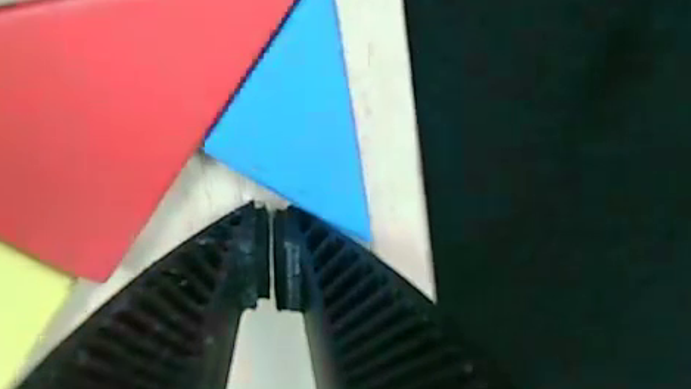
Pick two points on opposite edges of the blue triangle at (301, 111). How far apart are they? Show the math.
Actual size ≈ 2.4 cm
Endpoints: (215, 126), (350, 104)
Size in pixels = √((350 − 215)² + (126 − 104)²) = 137 px
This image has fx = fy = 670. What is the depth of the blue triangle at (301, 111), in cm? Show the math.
Depth = focal length × actual size / size in pixels = 670 × 2.4 / 137 = 11.7 cm
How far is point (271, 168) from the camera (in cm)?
12.0
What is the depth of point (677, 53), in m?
0.127
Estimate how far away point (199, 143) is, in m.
0.119
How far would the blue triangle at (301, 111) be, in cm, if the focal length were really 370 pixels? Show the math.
Depth = focal length × actual size / size in pixels = 370 × 2.4 / 137 = 6.5 cm
